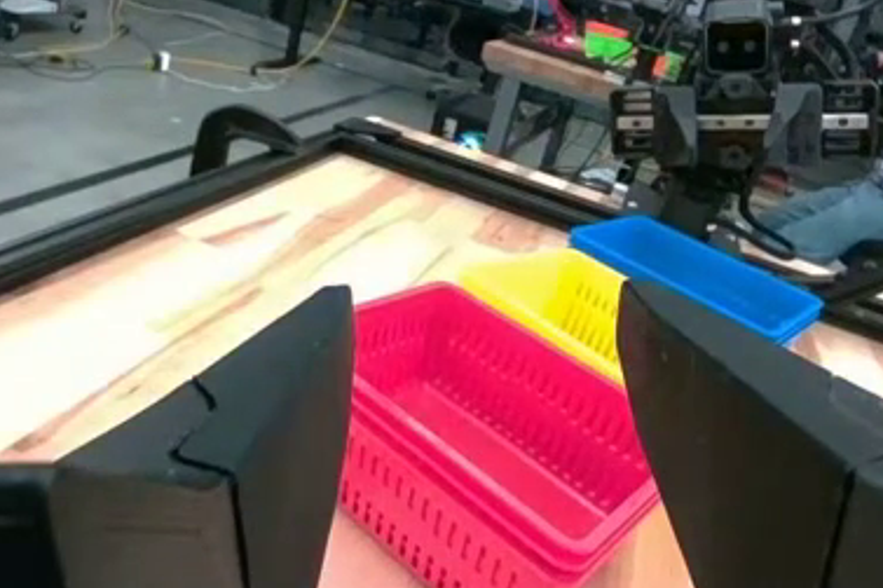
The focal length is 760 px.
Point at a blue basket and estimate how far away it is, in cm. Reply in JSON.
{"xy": [701, 270], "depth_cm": 56.9}
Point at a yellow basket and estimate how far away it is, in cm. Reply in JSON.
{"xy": [556, 291], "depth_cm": 48.7}
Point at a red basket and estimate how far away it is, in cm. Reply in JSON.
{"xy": [446, 411], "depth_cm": 40.1}
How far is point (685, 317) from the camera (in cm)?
9.1
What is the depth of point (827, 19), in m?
0.557
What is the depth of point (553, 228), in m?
0.761
